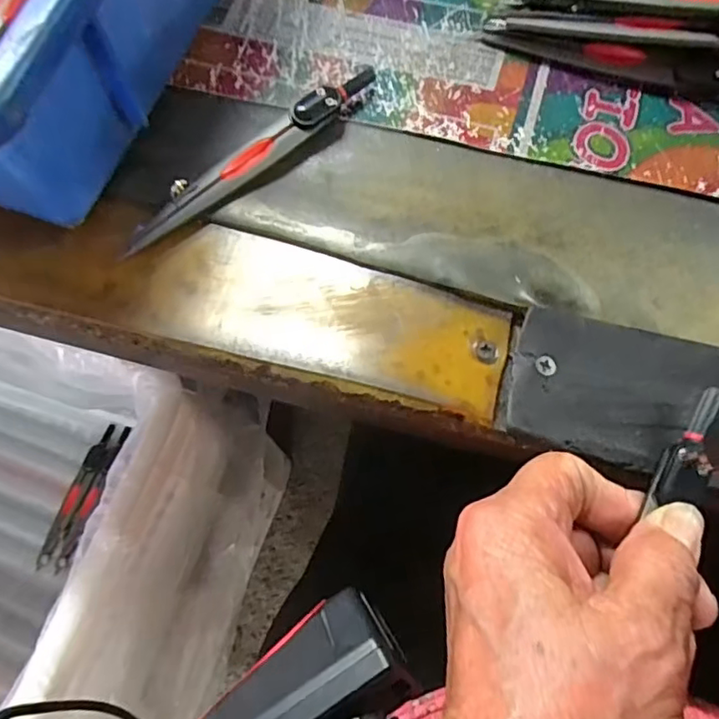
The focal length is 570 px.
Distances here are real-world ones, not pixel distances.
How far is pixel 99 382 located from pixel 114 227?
0.149 meters

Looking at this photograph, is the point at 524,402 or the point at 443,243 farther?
the point at 443,243

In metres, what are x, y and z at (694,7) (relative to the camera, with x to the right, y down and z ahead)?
(0.137, -0.144, 0.234)

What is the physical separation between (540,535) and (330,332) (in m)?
0.101

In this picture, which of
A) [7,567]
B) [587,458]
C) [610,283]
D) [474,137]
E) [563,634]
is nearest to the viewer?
[563,634]

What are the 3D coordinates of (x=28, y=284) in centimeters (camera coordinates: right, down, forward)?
(-13.0, -2.9, 22.5)

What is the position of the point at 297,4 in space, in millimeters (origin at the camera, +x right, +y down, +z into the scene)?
(-30, -171, 276)

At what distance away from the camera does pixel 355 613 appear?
0.514ft

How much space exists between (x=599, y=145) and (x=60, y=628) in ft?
1.135

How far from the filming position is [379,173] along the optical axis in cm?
24.1

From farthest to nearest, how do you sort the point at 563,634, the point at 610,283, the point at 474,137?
1. the point at 474,137
2. the point at 610,283
3. the point at 563,634

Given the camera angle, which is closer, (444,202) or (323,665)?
(323,665)

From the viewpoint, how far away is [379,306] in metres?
0.218

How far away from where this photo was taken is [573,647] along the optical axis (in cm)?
13.3

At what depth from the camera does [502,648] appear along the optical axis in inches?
5.42

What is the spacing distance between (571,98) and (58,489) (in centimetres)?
49.6

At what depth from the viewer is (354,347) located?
0.692 ft

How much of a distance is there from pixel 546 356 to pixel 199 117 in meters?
0.182

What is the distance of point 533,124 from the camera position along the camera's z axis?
24.7 cm

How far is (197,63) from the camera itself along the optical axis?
0.861ft

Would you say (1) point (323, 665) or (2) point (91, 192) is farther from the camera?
(2) point (91, 192)

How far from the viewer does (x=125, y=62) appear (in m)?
0.215

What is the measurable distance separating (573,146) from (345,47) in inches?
4.49
